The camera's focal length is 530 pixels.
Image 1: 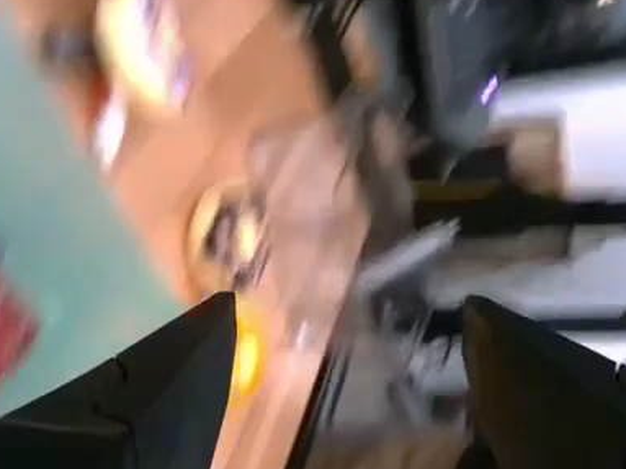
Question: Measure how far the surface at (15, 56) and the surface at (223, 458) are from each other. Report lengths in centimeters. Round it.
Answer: My estimate is 33 centimetres.

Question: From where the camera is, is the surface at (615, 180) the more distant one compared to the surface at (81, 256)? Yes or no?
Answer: yes

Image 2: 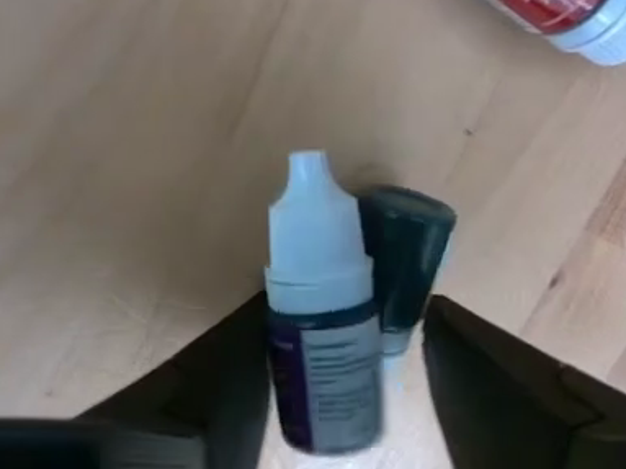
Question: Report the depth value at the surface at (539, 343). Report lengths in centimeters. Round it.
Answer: Estimated at 15 centimetres.

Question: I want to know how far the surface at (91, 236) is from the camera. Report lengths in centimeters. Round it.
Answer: The depth is 9 centimetres.

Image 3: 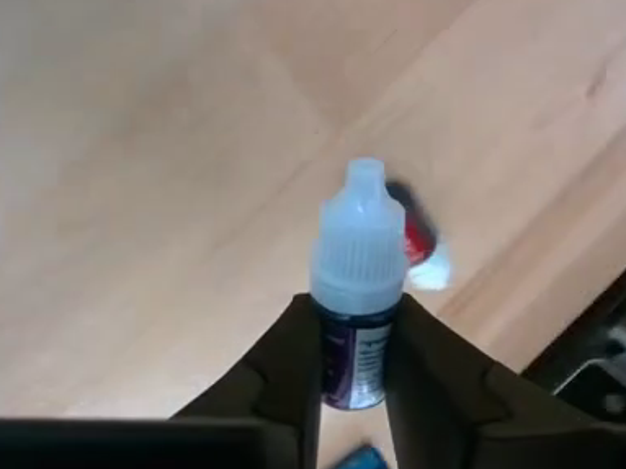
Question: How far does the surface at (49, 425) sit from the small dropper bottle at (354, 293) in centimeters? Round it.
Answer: 6 centimetres or so.

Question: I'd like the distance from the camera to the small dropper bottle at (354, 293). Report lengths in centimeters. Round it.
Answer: Close to 9 centimetres.

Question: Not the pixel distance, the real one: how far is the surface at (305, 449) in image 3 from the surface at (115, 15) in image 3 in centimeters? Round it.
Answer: Around 10 centimetres.

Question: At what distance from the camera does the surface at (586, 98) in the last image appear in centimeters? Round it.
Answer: 20 centimetres from the camera.

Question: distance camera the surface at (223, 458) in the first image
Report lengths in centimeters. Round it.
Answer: The depth is 43 centimetres.

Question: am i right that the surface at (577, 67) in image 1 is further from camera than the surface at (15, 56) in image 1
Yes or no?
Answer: yes

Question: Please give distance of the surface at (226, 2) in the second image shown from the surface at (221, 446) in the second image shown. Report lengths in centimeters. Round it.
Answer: I'd say 7 centimetres.

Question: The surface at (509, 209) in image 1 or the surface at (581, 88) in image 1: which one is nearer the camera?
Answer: That would be the surface at (509, 209) in image 1.

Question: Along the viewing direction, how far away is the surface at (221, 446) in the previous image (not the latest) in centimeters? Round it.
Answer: It's about 6 centimetres away.

